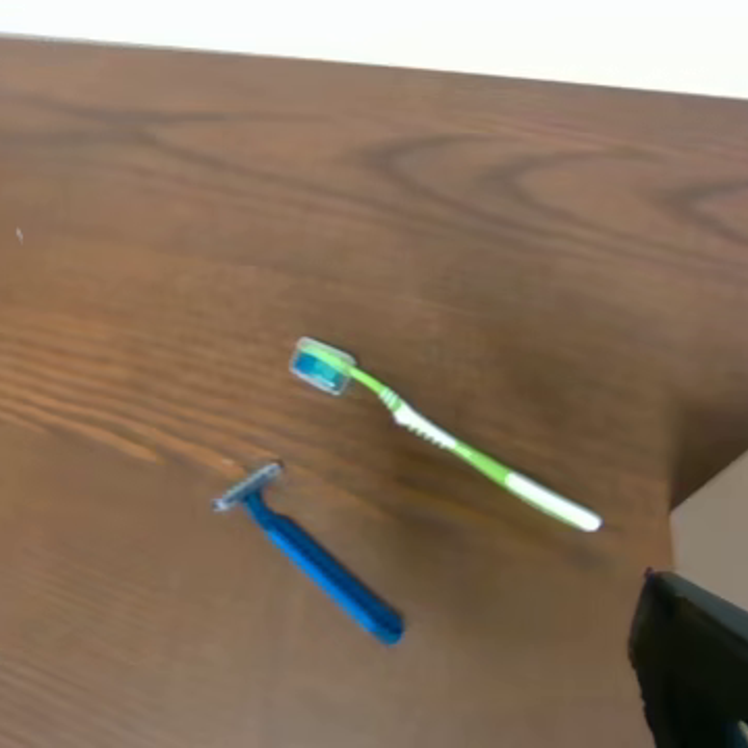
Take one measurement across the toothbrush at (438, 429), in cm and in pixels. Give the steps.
Real span ≈ 18.7 cm
Edge pixels: (296, 351), (600, 518)
Span in the image = √((600 − 296)² + (518 − 351)²) = 347 px
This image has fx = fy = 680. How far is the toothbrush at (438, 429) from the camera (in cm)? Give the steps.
Depth = focal length × real span / span in the image = 680 × 18.7 / 347 = 36.6 cm
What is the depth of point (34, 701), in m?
0.335
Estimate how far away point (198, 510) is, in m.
0.373
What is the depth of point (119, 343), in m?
0.433
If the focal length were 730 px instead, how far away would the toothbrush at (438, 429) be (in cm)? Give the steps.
Depth = focal length × real span / span in the image = 730 × 18.7 / 347 = 39.3 cm
